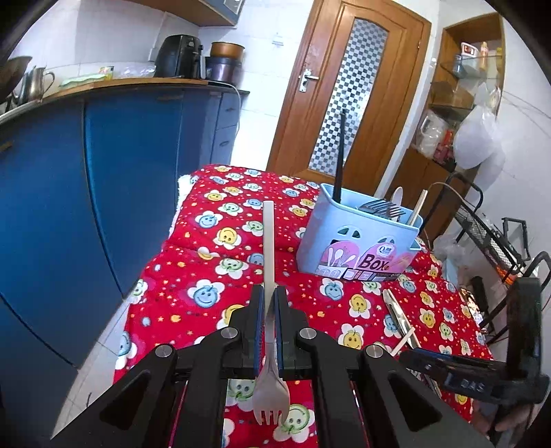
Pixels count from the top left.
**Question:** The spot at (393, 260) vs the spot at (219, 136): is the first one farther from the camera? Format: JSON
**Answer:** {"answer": false}

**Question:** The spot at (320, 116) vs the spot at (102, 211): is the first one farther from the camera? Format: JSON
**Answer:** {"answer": true}

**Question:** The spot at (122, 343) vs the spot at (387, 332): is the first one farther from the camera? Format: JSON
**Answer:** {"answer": false}

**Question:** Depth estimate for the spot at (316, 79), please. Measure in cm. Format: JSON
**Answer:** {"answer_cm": 112.2}

